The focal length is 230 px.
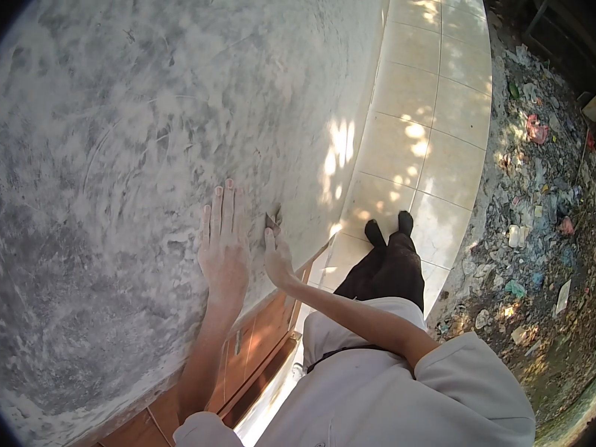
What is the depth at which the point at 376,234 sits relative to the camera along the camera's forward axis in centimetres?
134.4

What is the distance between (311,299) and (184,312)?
0.230m

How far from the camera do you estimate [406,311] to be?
44.1 cm

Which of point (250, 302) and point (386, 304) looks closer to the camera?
point (386, 304)

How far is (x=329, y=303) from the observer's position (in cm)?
40.0

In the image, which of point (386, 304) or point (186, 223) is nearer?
point (186, 223)

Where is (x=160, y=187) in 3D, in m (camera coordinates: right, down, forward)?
(-0.150, -0.041, 0.217)

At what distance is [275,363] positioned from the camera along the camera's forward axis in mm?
1331

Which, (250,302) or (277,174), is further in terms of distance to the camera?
(250,302)

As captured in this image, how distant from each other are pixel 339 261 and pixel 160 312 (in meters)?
1.316

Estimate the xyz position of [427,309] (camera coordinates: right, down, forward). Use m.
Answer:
(0.893, 0.590, 1.319)

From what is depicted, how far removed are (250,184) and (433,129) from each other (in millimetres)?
1311

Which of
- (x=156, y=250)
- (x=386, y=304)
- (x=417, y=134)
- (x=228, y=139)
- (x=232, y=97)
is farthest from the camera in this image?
(x=417, y=134)

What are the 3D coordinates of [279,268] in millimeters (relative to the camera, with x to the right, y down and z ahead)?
(-36, 88, 443)

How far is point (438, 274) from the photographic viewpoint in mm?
1243

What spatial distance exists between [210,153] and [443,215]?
136.5 cm

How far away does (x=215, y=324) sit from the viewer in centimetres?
29.9

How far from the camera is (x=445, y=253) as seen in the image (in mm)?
1226

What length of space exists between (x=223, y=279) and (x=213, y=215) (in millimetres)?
92

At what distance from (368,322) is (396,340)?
0.197 ft

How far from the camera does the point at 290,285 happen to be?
431 mm

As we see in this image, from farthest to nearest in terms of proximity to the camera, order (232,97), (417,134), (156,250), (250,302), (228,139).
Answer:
1. (417,134)
2. (250,302)
3. (228,139)
4. (232,97)
5. (156,250)

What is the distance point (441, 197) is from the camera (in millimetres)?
1190
